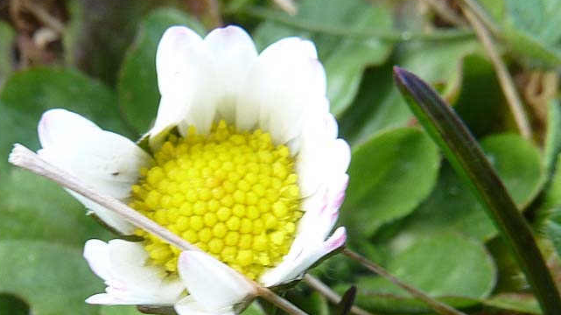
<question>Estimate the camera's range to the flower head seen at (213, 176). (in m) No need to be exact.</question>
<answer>0.05 m.</answer>
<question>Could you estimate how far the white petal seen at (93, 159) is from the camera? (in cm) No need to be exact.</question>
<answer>5 cm.</answer>
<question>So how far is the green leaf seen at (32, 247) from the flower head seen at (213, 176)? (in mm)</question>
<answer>16 mm.</answer>
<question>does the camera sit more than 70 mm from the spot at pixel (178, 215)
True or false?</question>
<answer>False.</answer>
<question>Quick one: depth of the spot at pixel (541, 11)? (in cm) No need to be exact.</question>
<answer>7 cm.</answer>
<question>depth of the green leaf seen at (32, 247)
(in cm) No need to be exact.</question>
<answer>6 cm.</answer>
